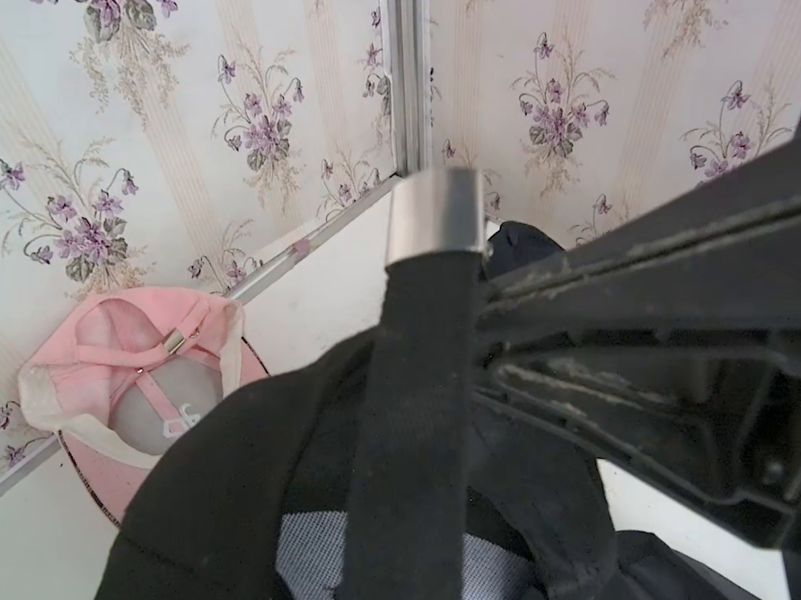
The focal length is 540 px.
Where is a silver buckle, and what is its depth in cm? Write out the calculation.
Pixel: (434, 212)
Endpoints: (390, 218), (483, 213)
Apparent size = sqrt((483 - 390)^2 + (218 - 213)^2) = 93 px
Real size ≈ 1.7 cm
Distance from the camera = focal length * real size / apparent size = 540 * 1.7 / 93 = 9.9 cm
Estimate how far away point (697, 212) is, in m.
0.095
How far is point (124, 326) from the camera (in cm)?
53.6
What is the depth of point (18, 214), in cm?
45.1
